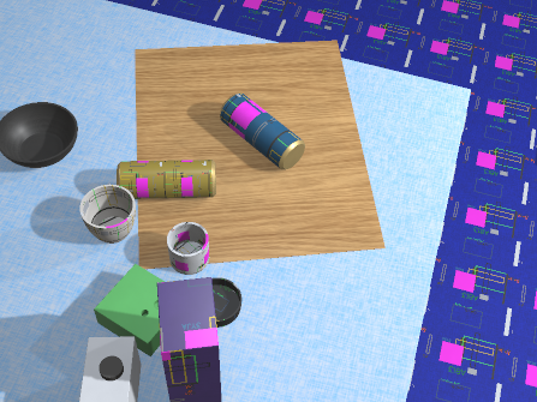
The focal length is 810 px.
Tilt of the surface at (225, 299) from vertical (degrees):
90°
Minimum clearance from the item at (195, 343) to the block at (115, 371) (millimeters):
33 millimeters
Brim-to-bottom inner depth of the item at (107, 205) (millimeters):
54 millimeters
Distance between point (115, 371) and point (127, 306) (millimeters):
117 millimeters
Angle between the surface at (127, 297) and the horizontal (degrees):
0°
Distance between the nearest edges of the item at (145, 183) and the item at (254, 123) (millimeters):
68 millimeters
